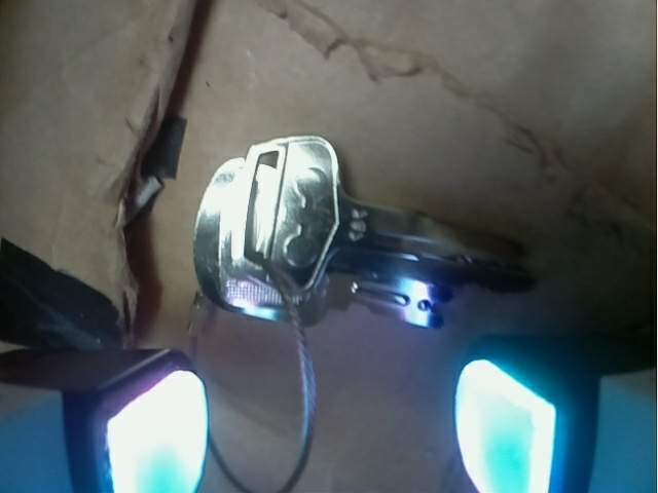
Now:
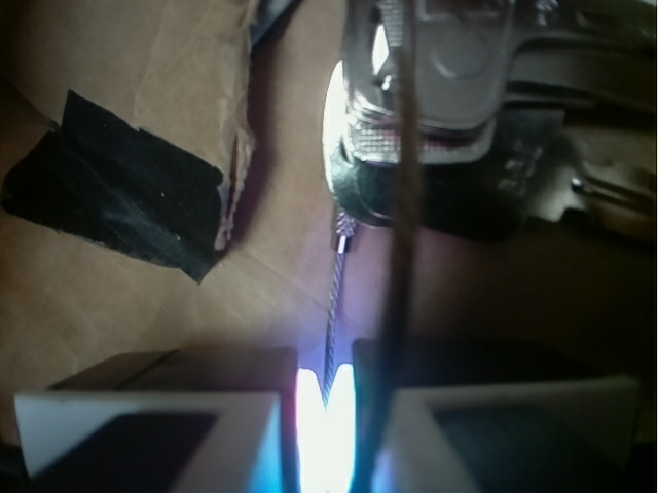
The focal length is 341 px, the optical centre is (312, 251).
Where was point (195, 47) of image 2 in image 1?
[90, 223]
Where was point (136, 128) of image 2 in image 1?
[55, 270]
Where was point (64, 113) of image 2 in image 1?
[1, 252]
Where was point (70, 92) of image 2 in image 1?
[3, 240]
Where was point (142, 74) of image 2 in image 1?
[55, 234]
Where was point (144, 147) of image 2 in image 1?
[63, 282]
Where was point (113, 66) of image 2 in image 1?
[33, 225]
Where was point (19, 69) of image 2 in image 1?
out of view
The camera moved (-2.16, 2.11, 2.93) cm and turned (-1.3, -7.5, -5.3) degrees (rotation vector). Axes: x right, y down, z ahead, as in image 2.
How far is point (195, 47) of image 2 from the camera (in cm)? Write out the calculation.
Match in image 1: (90, 223)
Lens distortion: too large to triangulate
Depth ≈ 5.5 cm
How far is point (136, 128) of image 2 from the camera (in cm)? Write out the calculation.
Match in image 1: (55, 270)
Lens distortion: too large to triangulate
Depth ≈ 6.5 cm
